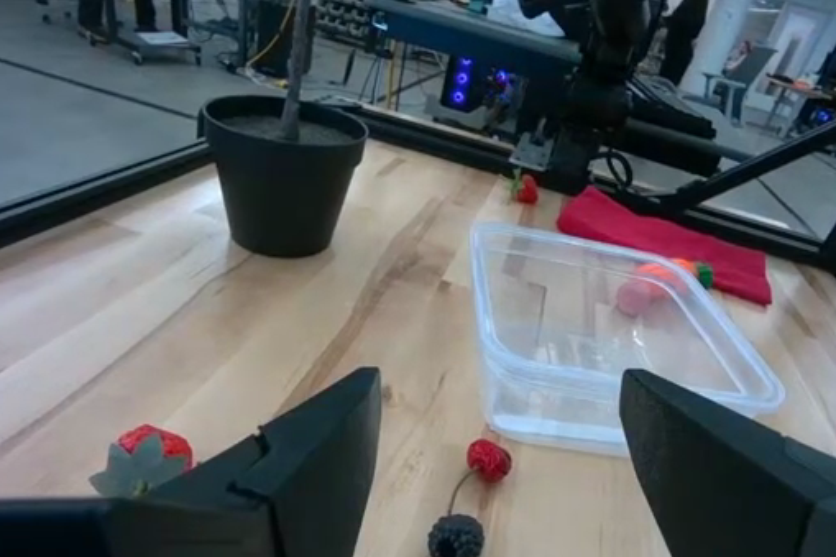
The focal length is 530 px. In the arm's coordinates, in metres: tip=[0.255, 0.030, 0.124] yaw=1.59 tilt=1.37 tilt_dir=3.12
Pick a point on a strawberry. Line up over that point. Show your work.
Strawberry: at (488, 460)
Where the gripper would land: below the picture
Offset right in the picture ≈ 0.036 m
Offset up in the picture ≈ 0.105 m
Picture right, in the arm's axes = (cos(yaw), sin(yaw)) = (cos(1.59), sin(1.59)) = (-0.019, 1.000)
Picture up, in the arm's axes = (-sin(yaw), cos(yaw)) = (-1.000, -0.019)
Move = offset right · picture right + offset up · picture up = 0.036 · (-0.019, 1.000) + 0.105 · (-1.000, -0.019) = (-0.106, 0.034) m
New position = tip + move = (0.255, 0.030) + (-0.106, 0.034) = (0.149, 0.064) m
Length of the move = √((-0.106)² + 0.034²) = 0.111 m
Already lined up (within 0.02 m)? 0.111 ≥ 0.02, so no
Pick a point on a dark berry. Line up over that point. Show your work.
Dark berry: at (454, 541)
Where the gripper would land: below the picture
Offset right in the picture ≈ 0.017 m
Offset up in the picture ≈ 0.057 m
Picture right, in the arm's axes = (cos(yaw), sin(yaw)) = (cos(1.59), sin(1.59)) = (-0.019, 1.000)
Picture up, in the arm's axes = (-sin(yaw), cos(yaw)) = (-1.000, -0.019)
Move = offset right · picture right + offset up · picture up = 0.017 · (-0.019, 1.000) + 0.057 · (-1.000, -0.019) = (-0.057, 0.016) m
New position = tip + move = (0.255, 0.030) + (-0.057, 0.016) = (0.198, 0.046) m
Length of the move = √((-0.057)² + 0.016²) = 0.059 m
Already lined up (within 0.02 m)? 0.059 ≥ 0.02, so no
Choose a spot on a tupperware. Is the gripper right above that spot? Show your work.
Tupperware: at (615, 352)
Where the gripper would land: below the picture
Offset right in the picture ≈ 0.143 m
Offset up in the picture ≈ 0.237 m
Picture right, in the arm's axes = (cos(yaw), sin(yaw)) = (cos(1.59), sin(1.59)) = (-0.019, 1.000)
Picture up, in the arm's axes = (-sin(yaw), cos(yaw)) = (-1.000, -0.019)
Move = offset right · picture right + offset up · picture up = 0.143 · (-0.019, 1.000) + 0.237 · (-1.000, -0.019) = (-0.240, 0.138) m
New position = tip + move = (0.255, 0.030) + (-0.240, 0.138) = (0.015, 0.168) m
Length of the move = √((-0.240)² + 0.138²) = 0.277 m
Lined up (within 0.02 m)? 0.277 ≥ 0.02, so no
